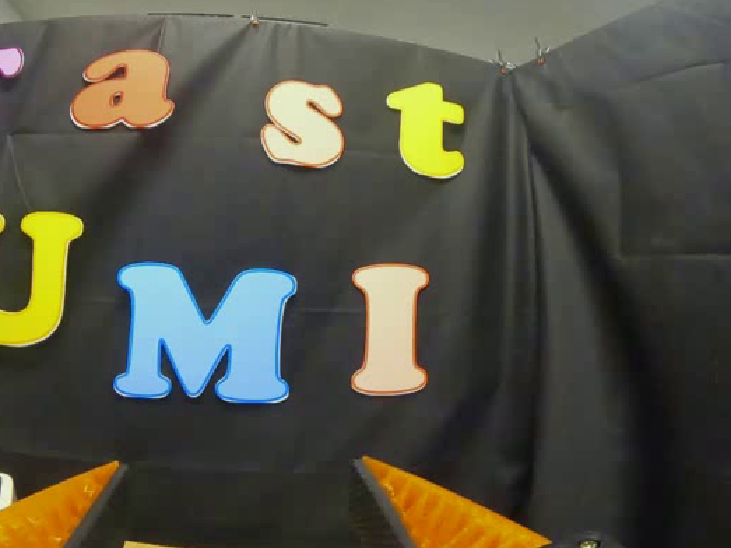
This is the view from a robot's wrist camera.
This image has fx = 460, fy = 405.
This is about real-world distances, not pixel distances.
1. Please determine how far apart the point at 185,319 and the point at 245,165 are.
37.7 centimeters
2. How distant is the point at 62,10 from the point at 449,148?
271.3 centimeters
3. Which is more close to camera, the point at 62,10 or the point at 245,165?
The point at 245,165
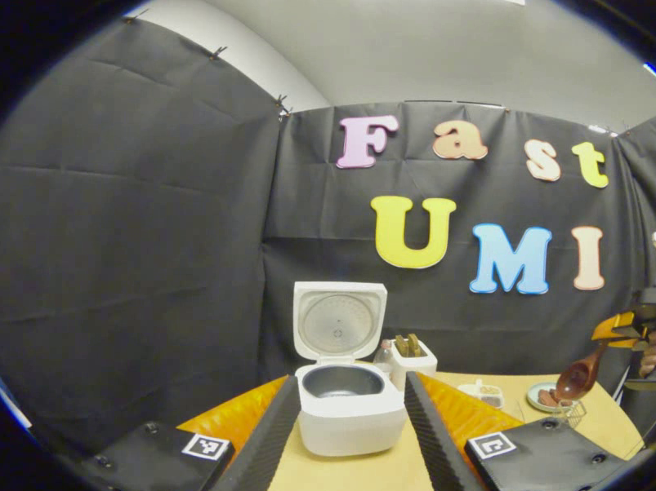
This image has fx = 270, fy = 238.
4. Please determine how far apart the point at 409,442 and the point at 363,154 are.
130.5 centimeters
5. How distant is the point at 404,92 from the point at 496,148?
216.0 centimeters
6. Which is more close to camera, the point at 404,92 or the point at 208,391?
The point at 208,391
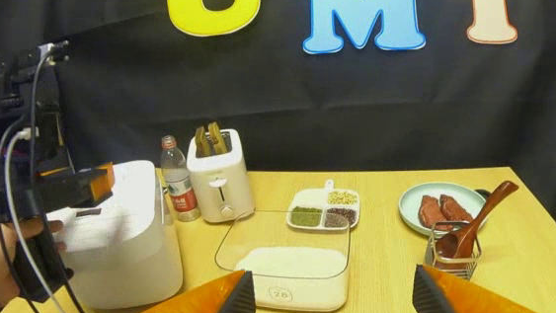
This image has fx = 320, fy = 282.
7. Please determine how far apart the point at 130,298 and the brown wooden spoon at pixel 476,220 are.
54.6 centimeters
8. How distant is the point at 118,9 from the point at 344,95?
78.0 centimeters
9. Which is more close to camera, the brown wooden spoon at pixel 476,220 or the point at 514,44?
The brown wooden spoon at pixel 476,220
